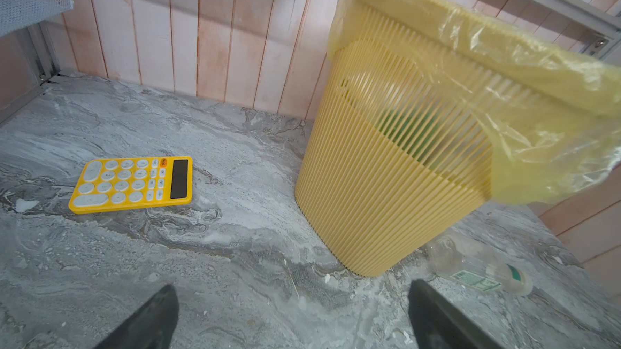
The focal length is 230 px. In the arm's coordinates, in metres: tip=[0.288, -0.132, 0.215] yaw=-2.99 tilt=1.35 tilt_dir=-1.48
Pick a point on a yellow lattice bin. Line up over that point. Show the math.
Yellow lattice bin: pixel (426, 116)
Going straight down, the gripper lands: below the picture
Gap right in the picture: about 0.102 m
Gap up in the picture: about 0.126 m
Picture right, in the arm's axes = (cos(yaw), sin(yaw)) = (cos(-2.99), sin(-2.99)) = (-0.989, -0.151)
Picture up, in the arm's axes = (-sin(yaw), cos(yaw)) = (0.151, -0.989)
Move = gap right * picture right + gap up * picture up = 0.102 * (-0.989, -0.151) + 0.126 * (0.151, -0.989) = (-0.082, -0.140) m
Target = tip + move = (0.288, -0.132) + (-0.082, -0.140) = (0.206, -0.272) m
Length of the move = sqrt((-0.082)^2 + (-0.140)^2) = 0.162 m
Lined up to begin with (within 0.02 m)? 0.162 >= 0.02, so no
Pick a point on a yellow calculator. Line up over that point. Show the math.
Yellow calculator: pixel (120, 183)
Going straight down, the gripper lands: below the picture
Gap right in the picture: about -0.191 m
Gap up in the picture: about 0.184 m
Picture right, in the arm's axes = (cos(yaw), sin(yaw)) = (cos(-2.99), sin(-2.99)) = (-0.989, -0.151)
Picture up, in the arm's axes = (-sin(yaw), cos(yaw)) = (0.151, -0.989)
Move = gap right * picture right + gap up * picture up = -0.191 * (-0.989, -0.151) + 0.184 * (0.151, -0.989) = (0.217, -0.153) m
Target = tip + move = (0.288, -0.132) + (0.217, -0.153) = (0.505, -0.285) m
Length of the move = sqrt(0.217^2 + (-0.153)^2) = 0.266 m
Lined up to begin with (within 0.02 m)? 0.266 >= 0.02, so no
